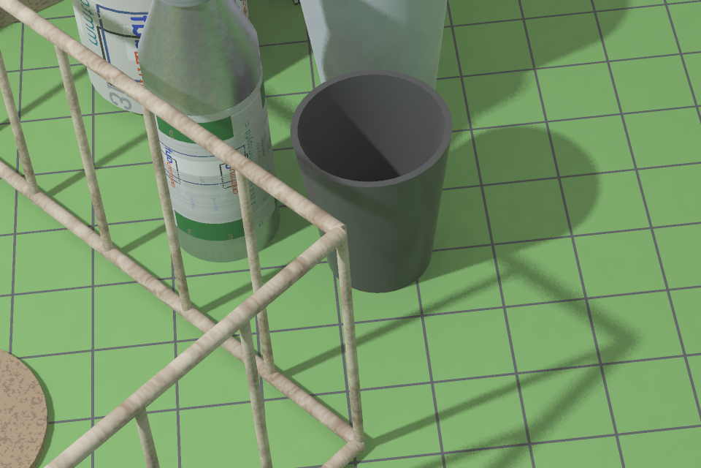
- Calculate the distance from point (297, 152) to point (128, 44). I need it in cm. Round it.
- 13 centimetres.
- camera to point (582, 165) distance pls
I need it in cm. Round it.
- 85 centimetres.
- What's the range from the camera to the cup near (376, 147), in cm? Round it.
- 80 centimetres.
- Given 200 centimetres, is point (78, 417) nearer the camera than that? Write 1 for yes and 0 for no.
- 1
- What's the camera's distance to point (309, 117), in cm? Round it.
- 77 centimetres.
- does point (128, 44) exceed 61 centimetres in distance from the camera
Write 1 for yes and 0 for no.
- 1
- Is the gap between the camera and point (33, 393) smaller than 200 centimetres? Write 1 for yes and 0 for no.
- 1
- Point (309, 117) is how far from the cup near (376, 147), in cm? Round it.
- 4 centimetres.
